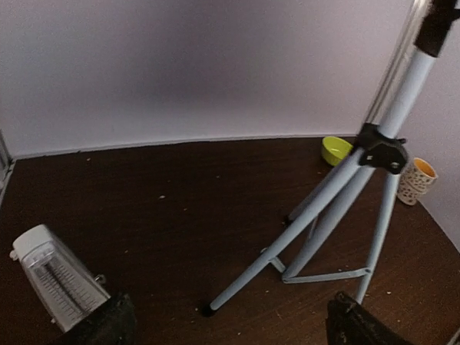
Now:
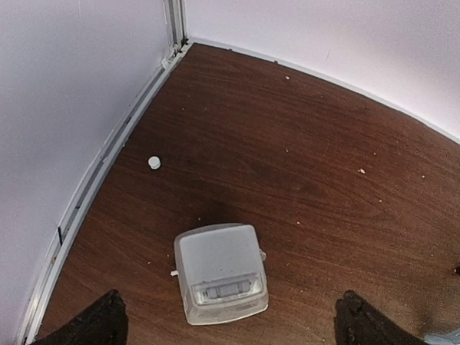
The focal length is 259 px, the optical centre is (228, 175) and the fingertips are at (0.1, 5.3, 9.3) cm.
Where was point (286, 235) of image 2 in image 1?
[120, 263]
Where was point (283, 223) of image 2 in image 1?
[116, 256]
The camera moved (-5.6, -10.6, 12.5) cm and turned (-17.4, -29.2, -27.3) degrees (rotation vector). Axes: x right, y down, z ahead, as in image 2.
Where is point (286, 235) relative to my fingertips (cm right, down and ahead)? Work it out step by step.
In image 1: (120, 263)
Lens distortion: significant, but it mostly cancels in the depth
Without the rotation = (120, 263) rotated by (17.4, 29.2, 27.3) degrees = (248, 156)
Shift in y = 156 - 235 = -79 px
Pixels from centre = 156 - 175 = -19 px
Depth = (focal length · move down - pixels from centre · move ahead) / shift = (259 · (-10.6) - (-19) · 12.5) / (-79) = (-2745.4 - (-237.5)) / (-79) = -2507.9 / (-79) = 31.7 cm
Right of the camera ≈ 7.3 cm
Down from the camera ≈ 7.6 cm
Offset = (right, down, depth) - fingertips = (7.3, 7.6, 31.7) - (0.1, 5.3, 9.3) = (7.2, 2.3, 22.4) cm
Would the fingertips close on that exact spot? no
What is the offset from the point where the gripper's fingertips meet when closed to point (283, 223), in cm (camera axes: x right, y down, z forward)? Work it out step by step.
In image 1: (116, 256)
Lens distortion: significant, but it mostly cancels in the depth
Without the rotation = (116, 256) rotated by (17.4, 29.2, 27.3) degrees = (248, 149)
Shift in y = 149 - 223 = -74 px
Pixels from centre = 149 - 175 = -26 px
Depth = (focal length · move down - pixels from centre · move ahead) / shift = (259 · (-10.6) - (-26) · 12.5) / (-74) = (-2745.4 - (-325)) / (-74) = -2420.4 / (-74) = 32.7 cm
Right of the camera ≈ 7.2 cm
Down from the camera ≈ 6.2 cm
Offset = (right, down, depth) - fingertips = (7.2, 6.2, 32.7) - (0.1, 5.3, 9.3) = (7.1, 0.9, 23.4) cm
Would the fingertips close on that exact spot? no
